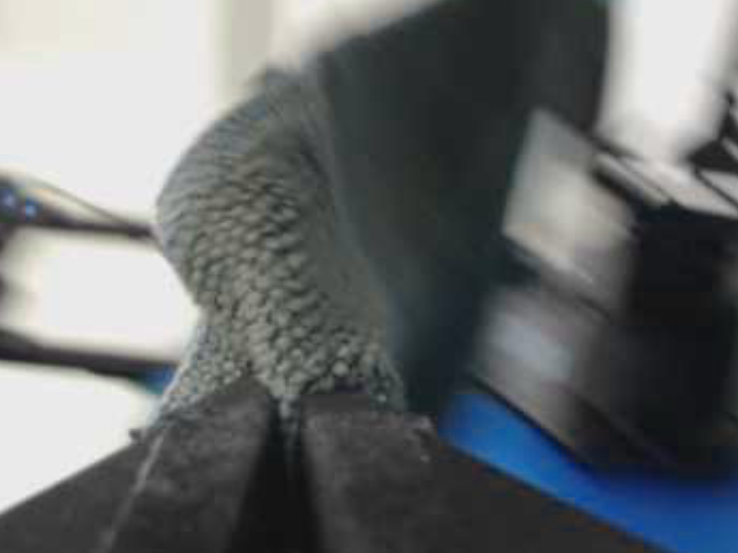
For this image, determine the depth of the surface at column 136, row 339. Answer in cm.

96cm

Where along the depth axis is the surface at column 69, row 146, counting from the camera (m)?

1.19m

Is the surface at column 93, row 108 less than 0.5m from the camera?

No

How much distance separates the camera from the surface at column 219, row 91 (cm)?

127cm

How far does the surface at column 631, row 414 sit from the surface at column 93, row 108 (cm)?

63cm

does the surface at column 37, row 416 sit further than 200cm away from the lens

No

